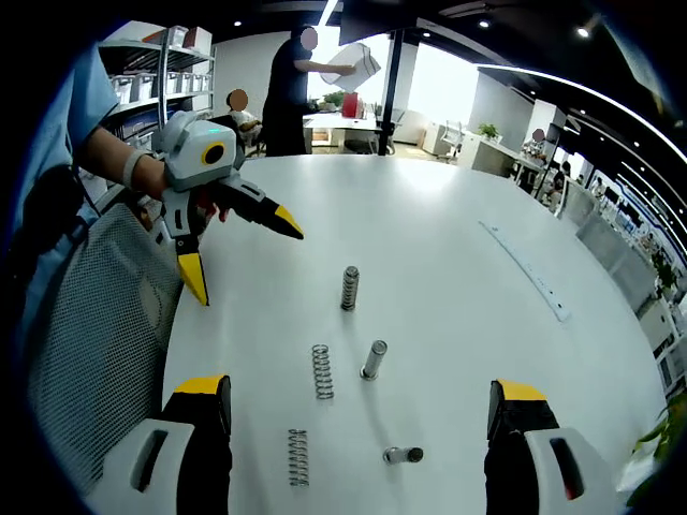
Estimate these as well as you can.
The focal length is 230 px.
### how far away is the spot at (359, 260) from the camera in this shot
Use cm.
approx. 32.2 cm

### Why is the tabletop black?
It isn't black, the tabletop is white.

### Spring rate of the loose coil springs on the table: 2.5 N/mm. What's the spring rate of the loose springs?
2.5 N/mm

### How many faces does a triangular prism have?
A triangular prism has five faces.

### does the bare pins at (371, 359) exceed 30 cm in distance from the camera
no

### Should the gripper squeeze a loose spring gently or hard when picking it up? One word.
Gently

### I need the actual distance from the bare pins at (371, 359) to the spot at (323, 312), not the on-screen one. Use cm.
approx. 9.5 cm

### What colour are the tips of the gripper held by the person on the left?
The tips of that gripper are yellow.

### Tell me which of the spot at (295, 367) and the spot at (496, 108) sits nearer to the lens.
the spot at (295, 367)

